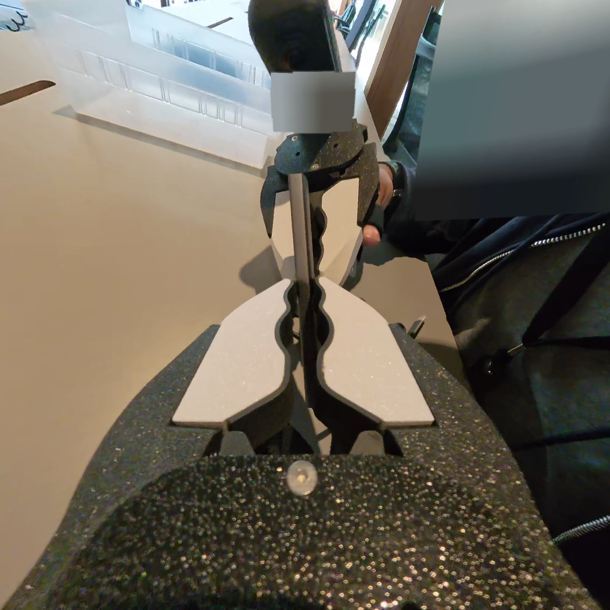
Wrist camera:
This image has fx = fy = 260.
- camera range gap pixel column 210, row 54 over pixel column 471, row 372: 17.7 centimeters
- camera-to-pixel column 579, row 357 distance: 18.0 centimeters
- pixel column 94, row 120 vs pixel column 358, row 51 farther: pixel column 358, row 51
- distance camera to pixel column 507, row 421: 21.8 centimeters
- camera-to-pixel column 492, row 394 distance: 23.6 centimeters
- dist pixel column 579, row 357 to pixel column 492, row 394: 7.5 centimeters
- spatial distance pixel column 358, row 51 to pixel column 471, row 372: 350.3 centimeters
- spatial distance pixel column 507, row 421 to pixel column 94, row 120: 60.3 centimeters
